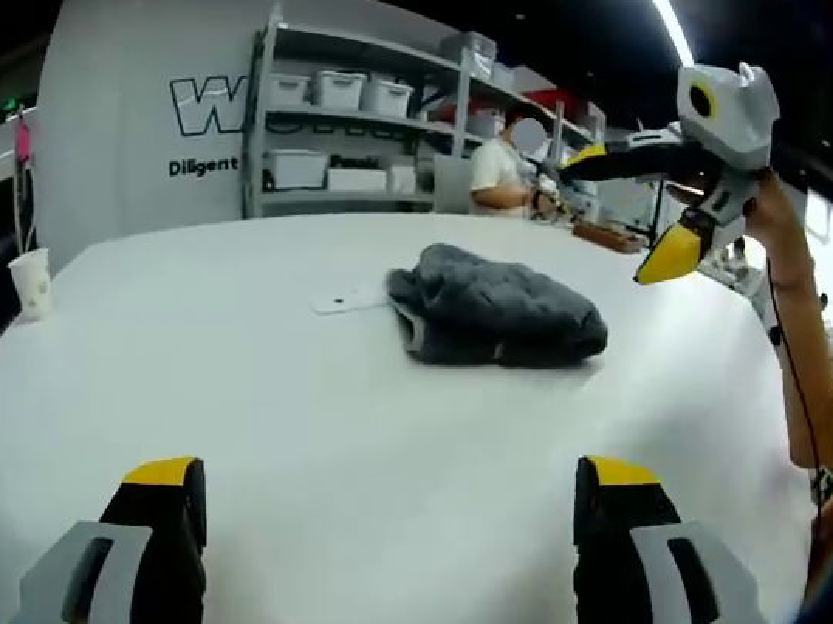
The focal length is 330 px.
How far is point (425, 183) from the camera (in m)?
2.738
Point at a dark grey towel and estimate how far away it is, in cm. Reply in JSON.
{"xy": [469, 310], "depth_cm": 26.1}
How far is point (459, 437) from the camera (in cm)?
20.1
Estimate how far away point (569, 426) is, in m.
0.211
